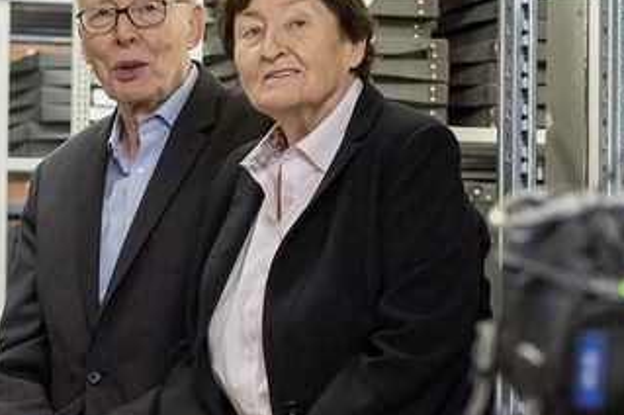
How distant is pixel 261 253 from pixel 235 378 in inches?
8.0

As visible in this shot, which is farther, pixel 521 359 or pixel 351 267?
pixel 351 267

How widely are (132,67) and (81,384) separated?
0.57 metres

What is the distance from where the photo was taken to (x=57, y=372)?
3.26 meters

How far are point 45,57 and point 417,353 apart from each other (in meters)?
2.31

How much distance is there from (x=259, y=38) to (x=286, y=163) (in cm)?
23

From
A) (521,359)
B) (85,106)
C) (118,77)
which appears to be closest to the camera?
(521,359)

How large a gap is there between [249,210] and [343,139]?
0.19m

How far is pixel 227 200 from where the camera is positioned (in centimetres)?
316

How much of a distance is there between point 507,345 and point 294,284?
186 centimetres

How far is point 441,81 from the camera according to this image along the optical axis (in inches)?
167

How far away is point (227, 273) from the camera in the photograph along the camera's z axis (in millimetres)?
3029

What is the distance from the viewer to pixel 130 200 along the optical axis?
331 centimetres

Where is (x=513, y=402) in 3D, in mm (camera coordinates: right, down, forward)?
(289, 280, 2797)

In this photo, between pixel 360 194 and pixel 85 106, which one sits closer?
pixel 360 194

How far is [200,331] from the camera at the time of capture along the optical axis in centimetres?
303

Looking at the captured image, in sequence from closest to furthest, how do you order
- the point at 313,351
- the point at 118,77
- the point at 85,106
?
1. the point at 313,351
2. the point at 118,77
3. the point at 85,106

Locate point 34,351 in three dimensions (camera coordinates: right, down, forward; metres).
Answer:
(-0.48, 0.25, 3.31)

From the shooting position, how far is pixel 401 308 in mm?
2826

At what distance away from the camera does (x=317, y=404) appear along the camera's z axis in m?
2.82

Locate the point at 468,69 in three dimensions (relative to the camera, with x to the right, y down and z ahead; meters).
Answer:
(0.34, -0.30, 4.28)

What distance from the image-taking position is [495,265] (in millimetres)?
3211

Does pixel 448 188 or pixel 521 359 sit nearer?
pixel 521 359
